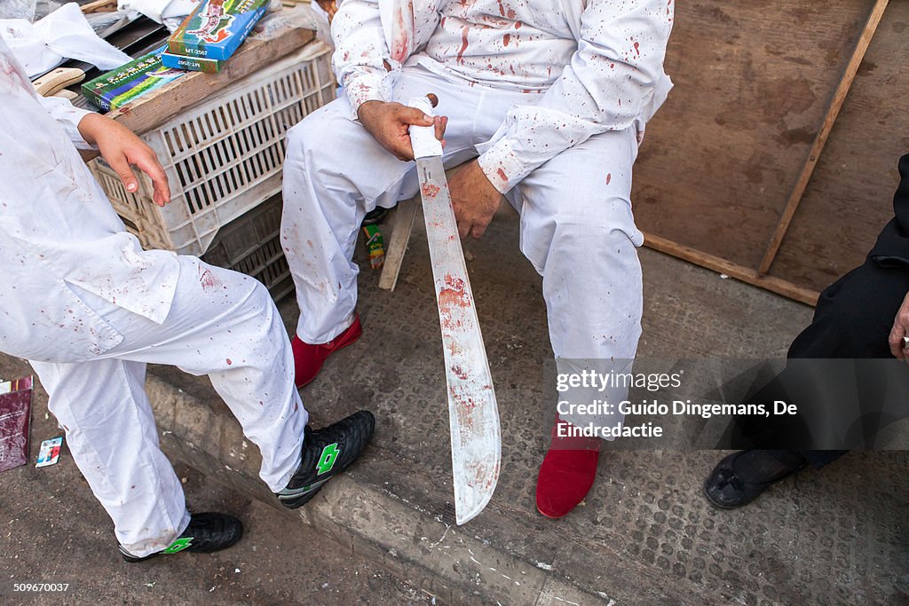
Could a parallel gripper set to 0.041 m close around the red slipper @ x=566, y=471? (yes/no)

No

